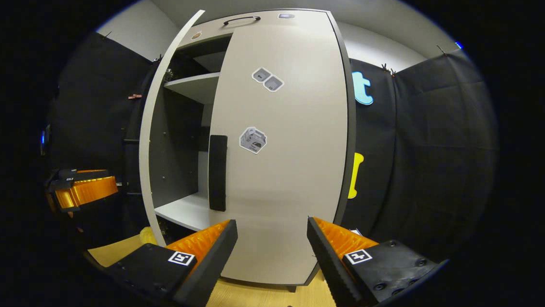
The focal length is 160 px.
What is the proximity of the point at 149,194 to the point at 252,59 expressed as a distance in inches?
18.57

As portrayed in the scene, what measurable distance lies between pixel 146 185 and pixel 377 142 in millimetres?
1168

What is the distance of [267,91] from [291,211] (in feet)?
0.805

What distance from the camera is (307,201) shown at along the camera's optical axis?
0.256 meters

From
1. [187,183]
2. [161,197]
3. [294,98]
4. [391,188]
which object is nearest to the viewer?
[294,98]

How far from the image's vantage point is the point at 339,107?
24.5cm

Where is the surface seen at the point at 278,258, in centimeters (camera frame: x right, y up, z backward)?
(1.5, -26.7, -26.8)

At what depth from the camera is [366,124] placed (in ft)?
2.742

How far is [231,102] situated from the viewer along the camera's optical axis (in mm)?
256

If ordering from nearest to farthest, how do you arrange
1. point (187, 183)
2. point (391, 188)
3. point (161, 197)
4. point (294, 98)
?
point (294, 98) → point (161, 197) → point (187, 183) → point (391, 188)

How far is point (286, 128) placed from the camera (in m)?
0.252

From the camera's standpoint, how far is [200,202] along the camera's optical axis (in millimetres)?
492

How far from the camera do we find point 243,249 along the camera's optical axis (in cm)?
27.1

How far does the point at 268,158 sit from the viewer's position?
10.05 inches

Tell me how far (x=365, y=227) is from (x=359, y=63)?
1368mm

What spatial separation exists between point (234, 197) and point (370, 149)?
90.5 cm

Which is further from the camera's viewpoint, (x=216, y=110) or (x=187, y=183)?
(x=187, y=183)

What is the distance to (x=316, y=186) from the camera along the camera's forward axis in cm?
25.4

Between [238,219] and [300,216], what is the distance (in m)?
0.115

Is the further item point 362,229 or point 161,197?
point 362,229

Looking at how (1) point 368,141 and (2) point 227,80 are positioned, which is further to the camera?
(1) point 368,141

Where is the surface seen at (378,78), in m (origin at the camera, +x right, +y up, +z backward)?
(0.787, 0.624, -0.801)

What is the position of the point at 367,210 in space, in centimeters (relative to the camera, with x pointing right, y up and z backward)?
(65.8, -44.8, -85.0)
